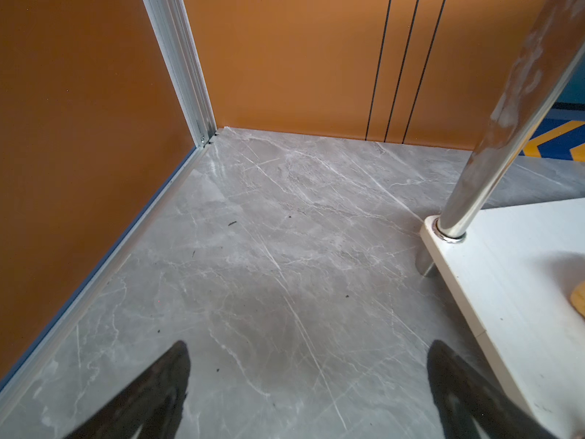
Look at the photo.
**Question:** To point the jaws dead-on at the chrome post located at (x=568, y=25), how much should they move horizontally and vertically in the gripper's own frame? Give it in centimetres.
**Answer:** right 13.3 centimetres; up 11.2 centimetres

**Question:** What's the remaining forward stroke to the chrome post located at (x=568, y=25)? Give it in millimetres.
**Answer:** roughly 88 millimetres

